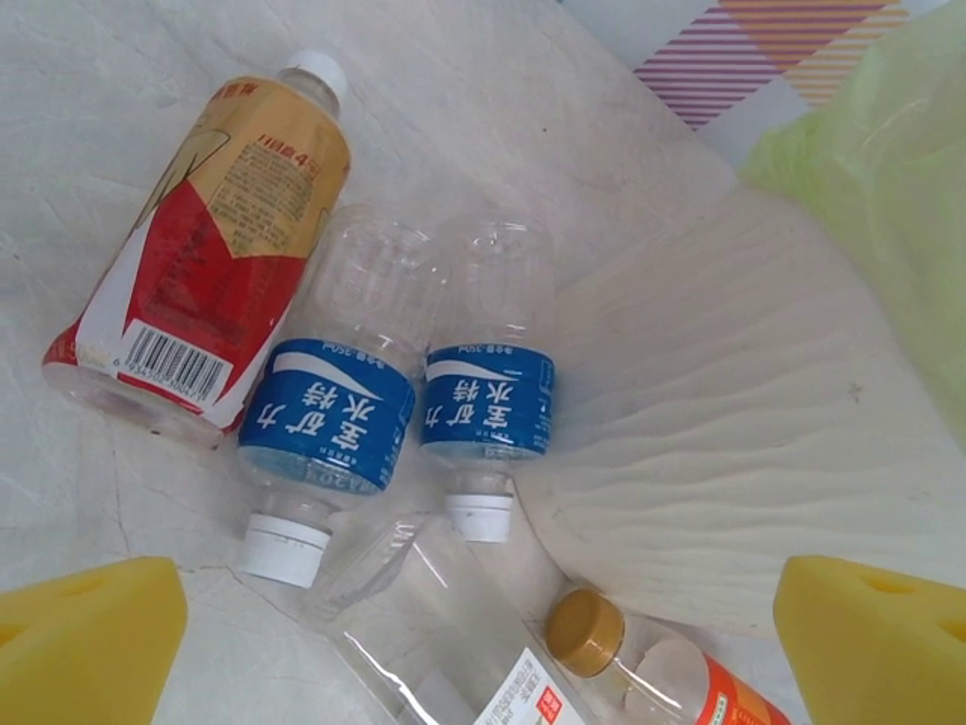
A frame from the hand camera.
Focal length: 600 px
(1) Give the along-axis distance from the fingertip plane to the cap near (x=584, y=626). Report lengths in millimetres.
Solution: Around 140 millimetres to go.
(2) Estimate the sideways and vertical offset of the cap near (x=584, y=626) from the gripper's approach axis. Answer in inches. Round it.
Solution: Go 2 inches to the right and 7 inches down.
